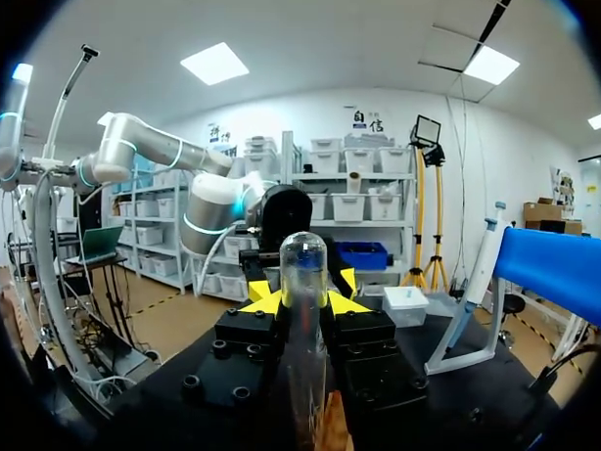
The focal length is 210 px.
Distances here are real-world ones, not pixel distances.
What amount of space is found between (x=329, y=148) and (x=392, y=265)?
4.106ft

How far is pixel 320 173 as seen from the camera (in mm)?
1783

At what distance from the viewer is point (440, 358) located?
238 mm

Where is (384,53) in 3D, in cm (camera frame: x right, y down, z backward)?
(81.8, -170.3, -138.5)

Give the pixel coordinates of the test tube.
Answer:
[302,273]

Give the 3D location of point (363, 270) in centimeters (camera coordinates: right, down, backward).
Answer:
(54.1, 39.0, -169.5)

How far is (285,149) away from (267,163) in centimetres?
27.0

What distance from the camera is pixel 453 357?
260mm

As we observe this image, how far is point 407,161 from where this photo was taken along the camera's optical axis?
1601 mm

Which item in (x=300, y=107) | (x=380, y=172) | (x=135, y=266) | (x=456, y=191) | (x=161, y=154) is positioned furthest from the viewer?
(x=135, y=266)

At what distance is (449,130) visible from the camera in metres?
1.873

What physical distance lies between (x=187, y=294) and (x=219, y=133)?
7.348 ft

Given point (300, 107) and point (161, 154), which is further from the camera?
point (300, 107)

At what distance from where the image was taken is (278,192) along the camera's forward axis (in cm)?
25.9

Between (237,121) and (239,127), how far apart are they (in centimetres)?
11.1

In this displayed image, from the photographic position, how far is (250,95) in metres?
2.365

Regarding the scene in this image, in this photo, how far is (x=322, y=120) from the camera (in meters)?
2.258

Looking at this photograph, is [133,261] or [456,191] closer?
[456,191]
